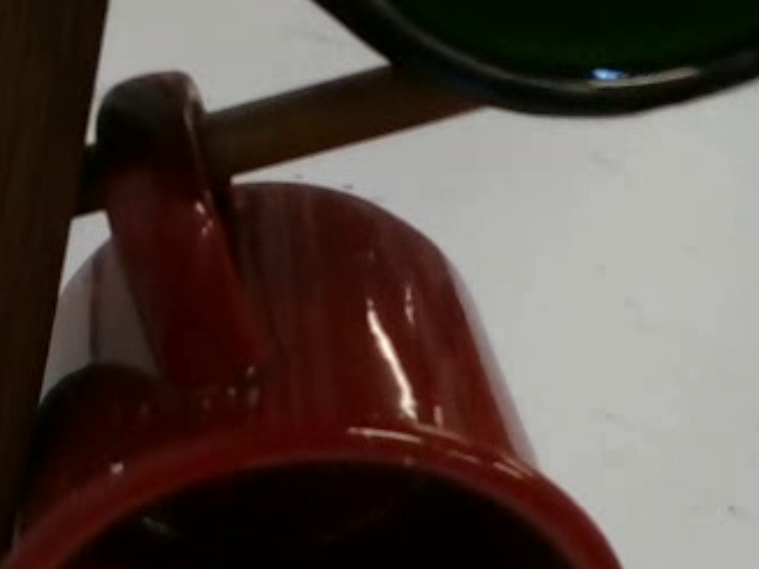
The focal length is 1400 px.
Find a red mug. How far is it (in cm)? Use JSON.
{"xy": [284, 461], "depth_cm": 18.2}
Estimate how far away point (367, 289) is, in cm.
21.7
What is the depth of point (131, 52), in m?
0.55
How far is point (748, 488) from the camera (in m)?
0.43
